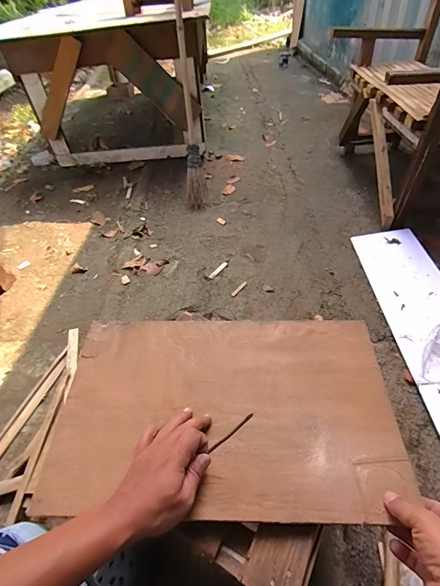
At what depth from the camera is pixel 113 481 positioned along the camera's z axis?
0.423m

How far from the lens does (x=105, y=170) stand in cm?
238.9

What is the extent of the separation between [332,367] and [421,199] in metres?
1.397

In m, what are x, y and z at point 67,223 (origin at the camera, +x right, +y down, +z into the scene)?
(-0.848, -0.388, 1.866)

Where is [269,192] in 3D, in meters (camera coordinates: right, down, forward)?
(0.285, -0.581, 1.942)

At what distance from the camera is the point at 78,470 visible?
0.442 m

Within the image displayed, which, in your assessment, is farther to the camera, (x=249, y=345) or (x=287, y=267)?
(x=287, y=267)

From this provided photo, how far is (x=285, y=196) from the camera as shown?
1880 millimetres

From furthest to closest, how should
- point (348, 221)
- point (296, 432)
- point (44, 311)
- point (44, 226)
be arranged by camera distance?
1. point (44, 226)
2. point (348, 221)
3. point (44, 311)
4. point (296, 432)

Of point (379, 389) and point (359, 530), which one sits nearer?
point (379, 389)

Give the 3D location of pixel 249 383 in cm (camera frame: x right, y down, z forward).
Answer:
(4.6, 13.9, 51.4)

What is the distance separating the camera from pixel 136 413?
485 millimetres

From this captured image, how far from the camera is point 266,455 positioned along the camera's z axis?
0.445 meters

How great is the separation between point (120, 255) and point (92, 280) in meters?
0.193

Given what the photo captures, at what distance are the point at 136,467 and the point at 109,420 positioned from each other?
0.342 ft

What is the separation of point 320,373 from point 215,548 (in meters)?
0.273

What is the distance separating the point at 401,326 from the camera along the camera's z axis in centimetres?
110.9

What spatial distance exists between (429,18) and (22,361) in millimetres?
2551

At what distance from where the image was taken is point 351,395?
1.630 ft

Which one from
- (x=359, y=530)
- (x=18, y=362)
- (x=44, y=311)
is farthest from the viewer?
(x=44, y=311)

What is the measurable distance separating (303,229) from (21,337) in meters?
1.287

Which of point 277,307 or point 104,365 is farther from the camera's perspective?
point 277,307

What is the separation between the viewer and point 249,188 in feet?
6.670
